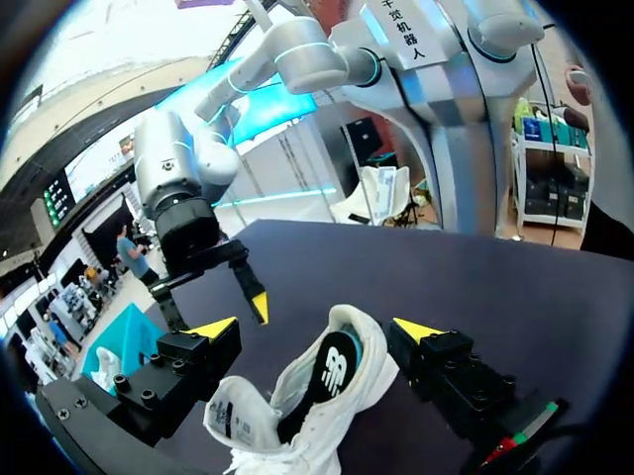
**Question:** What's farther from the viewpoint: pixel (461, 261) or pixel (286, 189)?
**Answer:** pixel (286, 189)

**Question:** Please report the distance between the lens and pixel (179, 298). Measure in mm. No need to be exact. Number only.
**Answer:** 647

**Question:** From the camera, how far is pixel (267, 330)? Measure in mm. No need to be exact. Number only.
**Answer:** 379

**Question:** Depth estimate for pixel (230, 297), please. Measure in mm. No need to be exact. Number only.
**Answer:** 530

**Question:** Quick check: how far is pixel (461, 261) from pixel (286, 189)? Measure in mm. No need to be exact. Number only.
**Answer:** 4087

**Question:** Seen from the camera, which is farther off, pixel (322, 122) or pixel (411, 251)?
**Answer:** pixel (322, 122)

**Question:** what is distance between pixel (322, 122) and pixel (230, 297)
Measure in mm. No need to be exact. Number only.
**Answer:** 1702

